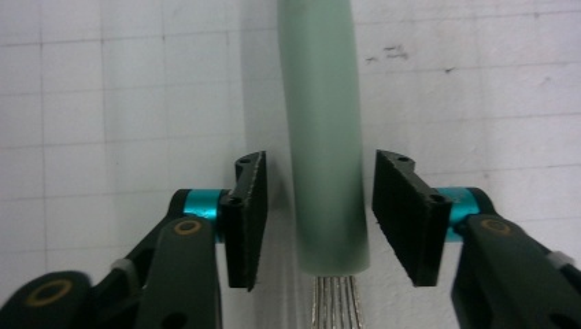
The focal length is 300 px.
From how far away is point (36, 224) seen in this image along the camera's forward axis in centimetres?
11.1

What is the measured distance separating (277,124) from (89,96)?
0.072 metres

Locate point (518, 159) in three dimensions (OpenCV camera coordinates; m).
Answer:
(0.086, -0.002, 0.111)

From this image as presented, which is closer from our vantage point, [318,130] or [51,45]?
[318,130]

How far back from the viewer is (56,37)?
4.45 inches

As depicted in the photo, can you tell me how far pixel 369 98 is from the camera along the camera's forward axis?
0.112 m

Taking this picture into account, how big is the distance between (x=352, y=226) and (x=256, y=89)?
2.42 inches

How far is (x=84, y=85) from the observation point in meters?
0.113

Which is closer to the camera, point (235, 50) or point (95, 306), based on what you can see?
point (95, 306)

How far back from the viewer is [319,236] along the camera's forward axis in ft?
0.288

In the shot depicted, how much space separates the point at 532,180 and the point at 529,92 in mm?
33

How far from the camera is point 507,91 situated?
0.369 feet

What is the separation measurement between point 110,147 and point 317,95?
80mm

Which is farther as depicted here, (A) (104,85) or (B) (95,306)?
(A) (104,85)

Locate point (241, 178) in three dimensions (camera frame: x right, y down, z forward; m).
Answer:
(-0.013, 0.004, 0.077)

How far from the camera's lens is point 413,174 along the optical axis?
0.077 metres

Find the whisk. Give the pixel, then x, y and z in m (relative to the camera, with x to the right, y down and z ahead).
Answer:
[322,129], at (0.010, -0.011, 0.091)

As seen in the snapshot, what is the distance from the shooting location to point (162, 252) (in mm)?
57
